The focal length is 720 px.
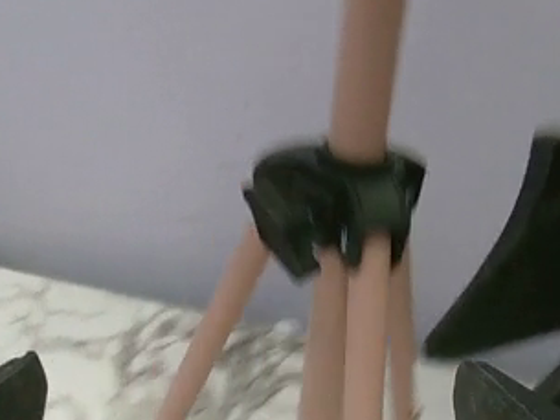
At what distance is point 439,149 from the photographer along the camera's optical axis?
2.030 feet

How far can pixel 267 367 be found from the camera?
624mm

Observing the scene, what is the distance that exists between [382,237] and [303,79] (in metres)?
0.410

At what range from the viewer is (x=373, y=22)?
0.722ft

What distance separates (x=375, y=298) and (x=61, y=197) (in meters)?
0.559

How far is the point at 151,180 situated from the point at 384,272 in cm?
49.3

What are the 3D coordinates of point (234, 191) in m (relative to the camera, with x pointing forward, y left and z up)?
(0.679, 0.043, 0.016)

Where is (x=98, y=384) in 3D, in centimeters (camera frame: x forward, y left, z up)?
(58.1, 15.0, -14.3)

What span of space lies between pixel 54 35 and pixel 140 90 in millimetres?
89

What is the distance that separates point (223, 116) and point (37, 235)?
25.3 centimetres

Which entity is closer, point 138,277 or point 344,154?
point 344,154

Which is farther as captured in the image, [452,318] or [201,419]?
[201,419]

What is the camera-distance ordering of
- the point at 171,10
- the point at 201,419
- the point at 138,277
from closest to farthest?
the point at 201,419, the point at 171,10, the point at 138,277

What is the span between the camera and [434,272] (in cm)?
66.8

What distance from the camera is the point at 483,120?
0.600 meters

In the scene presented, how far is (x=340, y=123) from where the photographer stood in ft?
0.773

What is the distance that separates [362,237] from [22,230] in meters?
0.608

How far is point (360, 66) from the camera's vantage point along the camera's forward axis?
22.8 centimetres

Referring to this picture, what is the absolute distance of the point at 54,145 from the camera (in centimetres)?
70.4

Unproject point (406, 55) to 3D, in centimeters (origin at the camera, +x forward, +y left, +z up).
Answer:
(59.2, -10.2, 12.2)

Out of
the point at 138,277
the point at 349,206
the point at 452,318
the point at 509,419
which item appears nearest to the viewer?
the point at 509,419

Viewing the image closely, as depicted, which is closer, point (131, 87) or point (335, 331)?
point (335, 331)

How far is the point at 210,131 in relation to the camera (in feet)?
2.158
